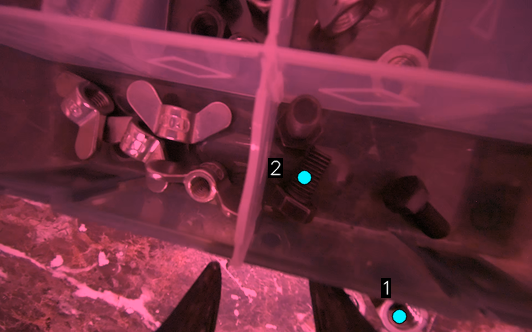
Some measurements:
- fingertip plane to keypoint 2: 2 centimetres
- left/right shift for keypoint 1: 8 centimetres right
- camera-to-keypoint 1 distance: 11 centimetres
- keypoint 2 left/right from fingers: 2 centimetres right
